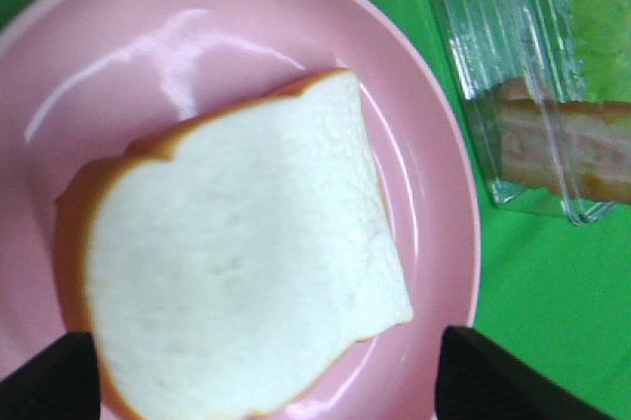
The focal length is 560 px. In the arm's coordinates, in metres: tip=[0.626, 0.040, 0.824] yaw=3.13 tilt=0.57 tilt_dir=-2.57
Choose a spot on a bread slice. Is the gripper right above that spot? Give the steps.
Bread slice: at (227, 259)
Spot straight below the gripper: (162, 307)
Offset right in the picture ~ 0.024 m
Offset up in the picture ~ 0.014 m
Picture right, in the arm's axes = (cos(yaw), sin(yaw)) = (cos(3.13), sin(3.13)) = (-1.000, 0.012)
Picture up, in the arm's axes = (-sin(yaw), cos(yaw)) = (-0.012, -1.000)
Move = offset right * picture right + offset up * picture up = 0.024 * (-1.000, 0.012) + 0.014 * (-0.012, -1.000) = (-0.024, -0.014) m
Goal = tip + move = (0.626, 0.040) + (-0.024, -0.014) = (0.602, 0.026) m
Length of the move = sqrt((-0.024)**2 + (-0.014)**2) = 0.028 m
Lined up (within 0.02 m)? 0.028 >= 0.02, so no
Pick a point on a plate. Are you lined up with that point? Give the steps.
Plate: at (117, 58)
Spot straight below the gripper: (162, 307)
Offset right in the picture ~ -0.010 m
Offset up in the picture ~ 0.082 m
Picture right, in the arm's axes = (cos(yaw), sin(yaw)) = (cos(3.13), sin(3.13)) = (-1.000, 0.012)
Picture up, in the arm's axes = (-sin(yaw), cos(yaw)) = (-0.012, -1.000)
Move = offset right * picture right + offset up * picture up = -0.010 * (-1.000, 0.012) + 0.082 * (-0.012, -1.000) = (0.009, -0.082) m
Goal = tip + move = (0.626, 0.040) + (0.009, -0.082) = (0.635, -0.042) m
Length of the move = sqrt(0.009**2 + (-0.082)**2) = 0.082 m
Lined up (within 0.02 m)? 0.082 >= 0.02, so no
